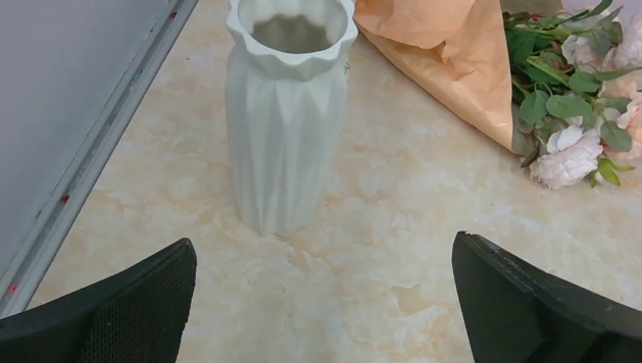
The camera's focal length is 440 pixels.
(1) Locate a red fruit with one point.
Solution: no red fruit visible
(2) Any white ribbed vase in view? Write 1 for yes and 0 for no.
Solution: 1
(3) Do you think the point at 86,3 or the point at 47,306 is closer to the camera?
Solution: the point at 47,306
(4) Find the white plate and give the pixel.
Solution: white plate not visible
